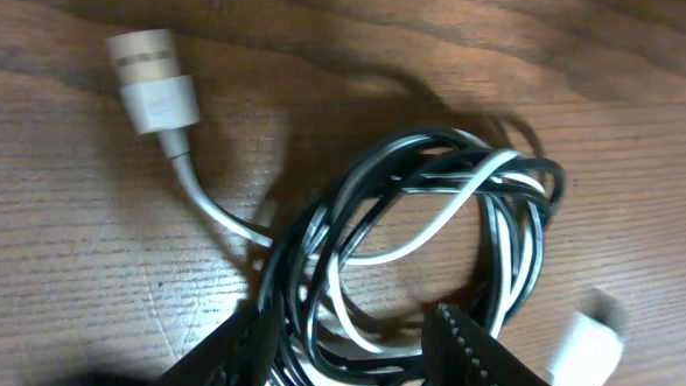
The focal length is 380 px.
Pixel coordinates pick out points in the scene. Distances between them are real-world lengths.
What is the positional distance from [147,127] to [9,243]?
0.051 m

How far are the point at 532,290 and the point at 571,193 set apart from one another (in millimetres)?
49

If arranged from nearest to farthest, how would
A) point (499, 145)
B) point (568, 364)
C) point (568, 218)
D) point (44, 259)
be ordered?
1. point (44, 259)
2. point (499, 145)
3. point (568, 218)
4. point (568, 364)

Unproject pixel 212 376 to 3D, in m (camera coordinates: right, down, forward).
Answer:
(-0.022, 0.031, 0.064)

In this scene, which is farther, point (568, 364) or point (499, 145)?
point (568, 364)

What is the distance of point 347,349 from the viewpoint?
15.4cm

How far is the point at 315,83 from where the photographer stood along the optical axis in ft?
0.406

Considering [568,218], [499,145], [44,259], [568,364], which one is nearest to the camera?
[44,259]

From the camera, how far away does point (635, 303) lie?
0.210 m

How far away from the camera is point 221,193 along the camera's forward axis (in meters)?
0.124

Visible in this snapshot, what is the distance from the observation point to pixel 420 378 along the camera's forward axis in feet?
0.522

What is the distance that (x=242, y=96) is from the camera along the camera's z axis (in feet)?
0.388

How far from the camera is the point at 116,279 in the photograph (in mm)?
122

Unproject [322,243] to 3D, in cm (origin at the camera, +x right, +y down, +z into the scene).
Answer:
(-0.7, 1.7, 12.7)

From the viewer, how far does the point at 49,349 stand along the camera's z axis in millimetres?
121

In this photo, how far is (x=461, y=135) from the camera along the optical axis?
137 millimetres

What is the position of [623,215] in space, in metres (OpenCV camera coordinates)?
(0.142, 0.011, 0.187)

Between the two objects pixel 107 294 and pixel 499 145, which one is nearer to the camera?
pixel 107 294

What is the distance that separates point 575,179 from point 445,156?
0.263 feet

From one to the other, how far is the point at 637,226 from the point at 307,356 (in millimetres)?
181

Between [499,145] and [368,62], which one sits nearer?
[368,62]

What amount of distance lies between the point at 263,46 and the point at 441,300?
124 mm
